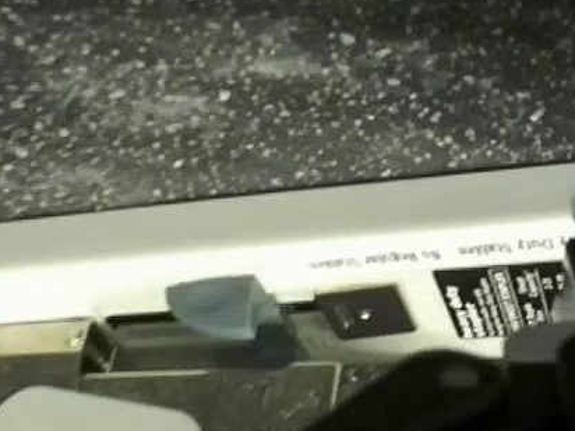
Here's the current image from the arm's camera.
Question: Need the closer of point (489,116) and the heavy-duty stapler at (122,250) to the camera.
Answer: Point (489,116) is in front.

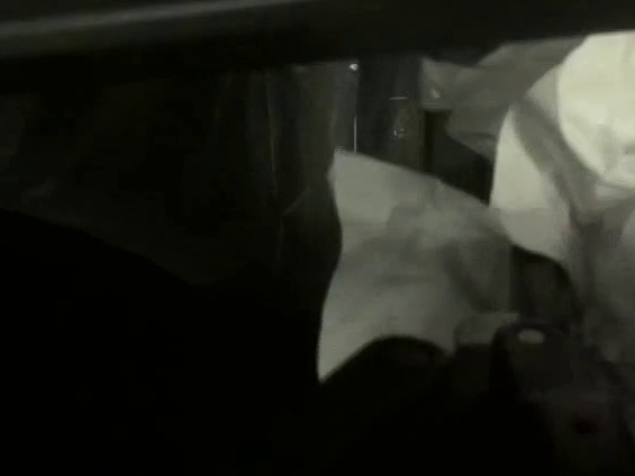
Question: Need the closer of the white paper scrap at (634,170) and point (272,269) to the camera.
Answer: The white paper scrap at (634,170) is in front.

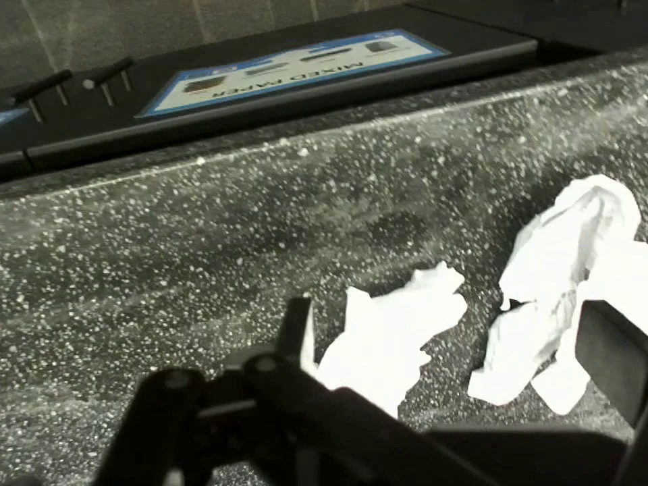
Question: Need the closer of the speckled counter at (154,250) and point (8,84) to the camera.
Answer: The speckled counter at (154,250) is in front.

